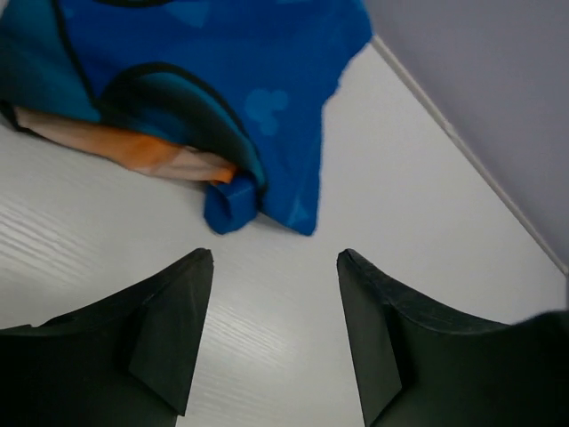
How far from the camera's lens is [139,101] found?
0.230 metres

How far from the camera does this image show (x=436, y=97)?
531mm

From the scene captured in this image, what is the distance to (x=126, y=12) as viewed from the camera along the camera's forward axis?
0.231 metres

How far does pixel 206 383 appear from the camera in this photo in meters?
0.257

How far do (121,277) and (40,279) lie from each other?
4.5cm

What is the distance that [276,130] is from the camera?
10.59 inches

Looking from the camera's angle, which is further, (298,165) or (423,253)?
(423,253)

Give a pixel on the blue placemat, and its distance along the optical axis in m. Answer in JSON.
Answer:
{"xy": [221, 90], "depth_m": 0.243}

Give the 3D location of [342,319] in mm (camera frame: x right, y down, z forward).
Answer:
(55, 101, 346)

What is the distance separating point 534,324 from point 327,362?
311mm

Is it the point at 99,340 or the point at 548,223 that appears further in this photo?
the point at 548,223

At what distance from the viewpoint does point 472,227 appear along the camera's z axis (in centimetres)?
54.0

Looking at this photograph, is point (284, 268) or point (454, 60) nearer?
point (284, 268)

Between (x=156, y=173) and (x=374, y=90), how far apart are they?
1.006 feet

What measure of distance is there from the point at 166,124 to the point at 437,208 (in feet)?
1.268

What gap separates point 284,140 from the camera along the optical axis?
0.901ft

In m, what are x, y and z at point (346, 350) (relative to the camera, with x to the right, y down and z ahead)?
(0.059, 0.131, 0.343)

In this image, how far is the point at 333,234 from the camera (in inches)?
14.06
